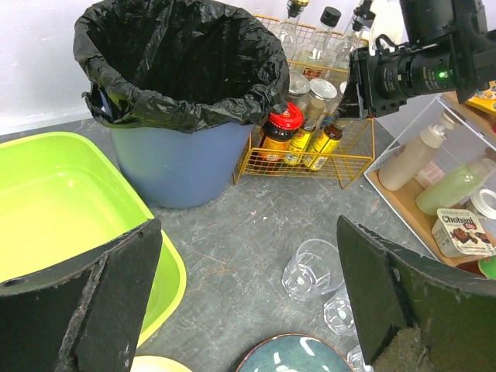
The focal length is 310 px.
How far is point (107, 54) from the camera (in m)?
0.404
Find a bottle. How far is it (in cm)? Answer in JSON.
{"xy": [467, 177], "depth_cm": 60.2}
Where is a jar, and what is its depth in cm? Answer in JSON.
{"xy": [280, 128], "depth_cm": 49.5}
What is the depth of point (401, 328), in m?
0.084
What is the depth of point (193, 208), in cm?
56.2
